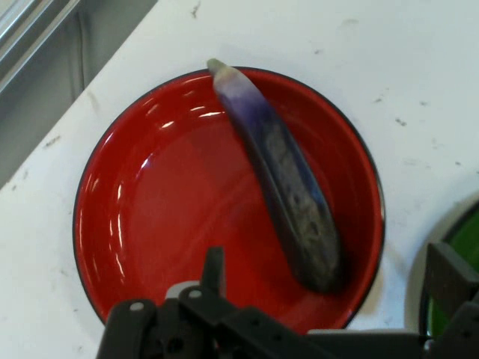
The real-world width of the long purple eggplant is close to 4.0 cm.
The direct distance between the long purple eggplant seen at (x=288, y=187) and the red plate seen at (x=164, y=209) works out to 11.8 cm.
Physically, the long purple eggplant is about 18.4 cm in length.
